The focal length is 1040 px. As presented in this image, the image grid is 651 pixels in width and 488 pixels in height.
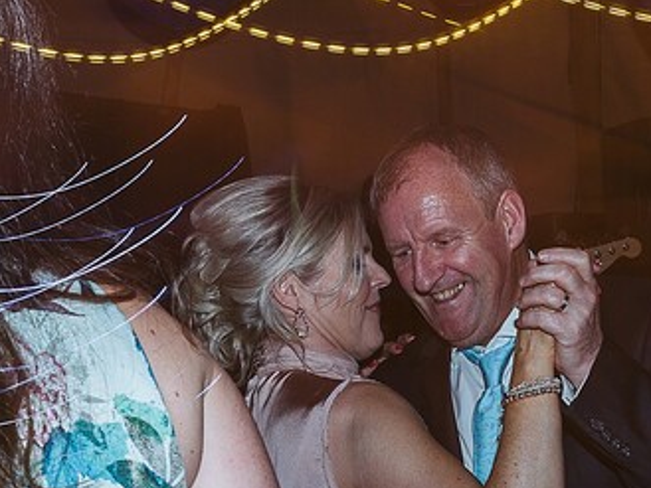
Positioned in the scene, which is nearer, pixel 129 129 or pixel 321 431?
pixel 321 431

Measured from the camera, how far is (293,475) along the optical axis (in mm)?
1805

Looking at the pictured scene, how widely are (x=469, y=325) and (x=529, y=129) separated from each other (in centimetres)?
431

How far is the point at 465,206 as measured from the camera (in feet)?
7.07

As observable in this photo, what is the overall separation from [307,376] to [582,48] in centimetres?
491

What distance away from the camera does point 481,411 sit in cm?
204

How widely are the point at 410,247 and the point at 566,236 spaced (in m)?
1.67

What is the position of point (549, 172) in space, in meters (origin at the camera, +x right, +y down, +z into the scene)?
(1.34, -0.42, 6.18)

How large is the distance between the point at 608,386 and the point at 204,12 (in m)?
1.95

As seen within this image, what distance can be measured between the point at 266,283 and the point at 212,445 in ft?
3.35

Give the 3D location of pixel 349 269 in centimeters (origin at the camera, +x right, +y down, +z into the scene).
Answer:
(5, 5, 210)

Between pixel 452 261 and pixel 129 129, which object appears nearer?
pixel 452 261

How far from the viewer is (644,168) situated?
5.93 metres

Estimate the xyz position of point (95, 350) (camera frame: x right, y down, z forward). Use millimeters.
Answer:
(-213, 101, 988)

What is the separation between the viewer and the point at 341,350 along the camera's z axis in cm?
206

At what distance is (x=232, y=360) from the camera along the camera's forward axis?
208cm

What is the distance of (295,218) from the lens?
2.11 meters

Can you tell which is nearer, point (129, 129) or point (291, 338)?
point (291, 338)

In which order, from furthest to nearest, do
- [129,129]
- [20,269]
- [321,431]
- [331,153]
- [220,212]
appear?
[331,153] > [129,129] > [220,212] > [321,431] > [20,269]

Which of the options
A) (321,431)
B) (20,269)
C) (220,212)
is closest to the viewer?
(20,269)

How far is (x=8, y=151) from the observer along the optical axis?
1.05m

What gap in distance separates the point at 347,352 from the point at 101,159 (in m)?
2.93

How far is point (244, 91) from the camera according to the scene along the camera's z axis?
6.06 metres
